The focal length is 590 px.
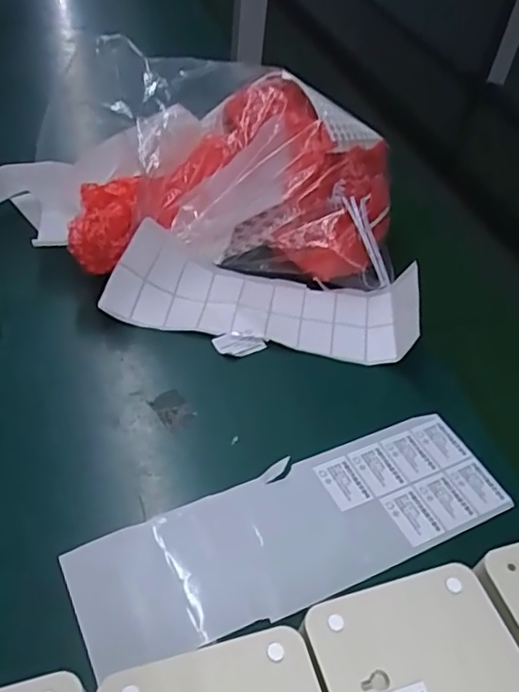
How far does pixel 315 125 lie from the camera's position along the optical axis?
1.791ft

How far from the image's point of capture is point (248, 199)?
55.3 cm

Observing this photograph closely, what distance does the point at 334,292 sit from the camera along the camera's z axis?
0.56 metres

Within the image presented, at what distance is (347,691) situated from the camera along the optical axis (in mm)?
274

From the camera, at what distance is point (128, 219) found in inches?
19.95

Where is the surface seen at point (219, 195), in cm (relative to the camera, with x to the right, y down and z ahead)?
(-3.7, -13.7, 54.4)

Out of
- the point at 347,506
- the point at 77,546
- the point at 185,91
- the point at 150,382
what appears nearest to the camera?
the point at 77,546

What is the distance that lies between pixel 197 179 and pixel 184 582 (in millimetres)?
349

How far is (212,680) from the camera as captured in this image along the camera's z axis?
0.891ft

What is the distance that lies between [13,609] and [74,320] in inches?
9.30

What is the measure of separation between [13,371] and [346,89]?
844 mm

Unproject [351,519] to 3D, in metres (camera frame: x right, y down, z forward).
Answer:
(0.062, 0.119, 0.396)

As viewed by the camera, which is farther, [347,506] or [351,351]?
[351,351]

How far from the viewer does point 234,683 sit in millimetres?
272

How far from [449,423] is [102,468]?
0.27 metres

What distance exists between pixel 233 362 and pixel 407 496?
175 mm

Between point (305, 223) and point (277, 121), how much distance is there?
0.10m

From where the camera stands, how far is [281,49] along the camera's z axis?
938 millimetres

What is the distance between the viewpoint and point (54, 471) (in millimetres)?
409

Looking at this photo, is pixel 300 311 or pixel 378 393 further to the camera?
pixel 300 311

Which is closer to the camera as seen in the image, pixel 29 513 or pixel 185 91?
pixel 29 513

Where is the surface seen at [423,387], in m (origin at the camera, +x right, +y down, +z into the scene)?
(0.137, 0.035, 0.487)

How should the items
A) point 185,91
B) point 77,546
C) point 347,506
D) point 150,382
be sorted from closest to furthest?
point 77,546
point 347,506
point 150,382
point 185,91
